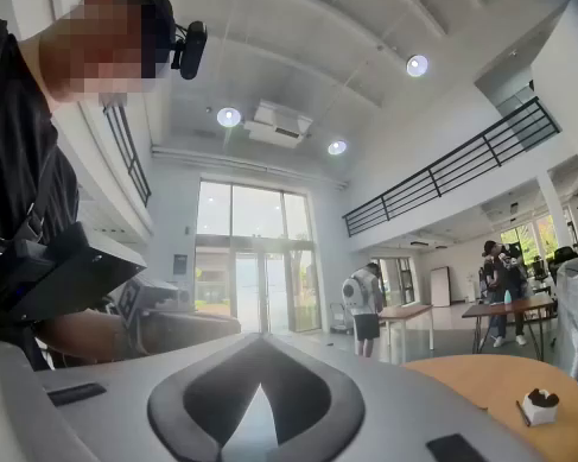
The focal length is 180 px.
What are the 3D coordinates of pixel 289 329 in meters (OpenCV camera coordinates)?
(0.064, 3.262, 5.490)

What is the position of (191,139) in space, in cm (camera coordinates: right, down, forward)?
(-313.1, -311.1, 512.6)

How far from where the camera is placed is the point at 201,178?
541.7cm

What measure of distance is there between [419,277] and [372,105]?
8.453 metres

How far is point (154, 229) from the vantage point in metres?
4.112

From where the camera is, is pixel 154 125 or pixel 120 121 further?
pixel 154 125

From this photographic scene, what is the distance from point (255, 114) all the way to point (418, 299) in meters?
10.975

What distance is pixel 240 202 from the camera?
19.801 feet

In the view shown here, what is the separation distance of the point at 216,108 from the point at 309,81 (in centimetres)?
283.5

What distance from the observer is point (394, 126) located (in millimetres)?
5445

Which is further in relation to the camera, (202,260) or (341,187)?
(341,187)

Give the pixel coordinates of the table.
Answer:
(502, 398)

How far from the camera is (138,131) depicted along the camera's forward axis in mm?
3032

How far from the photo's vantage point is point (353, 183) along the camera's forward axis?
7253mm

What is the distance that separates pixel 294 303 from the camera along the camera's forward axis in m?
5.846

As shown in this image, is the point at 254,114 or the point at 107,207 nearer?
the point at 107,207

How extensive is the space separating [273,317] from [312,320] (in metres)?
1.483

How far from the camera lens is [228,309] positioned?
4.843 meters
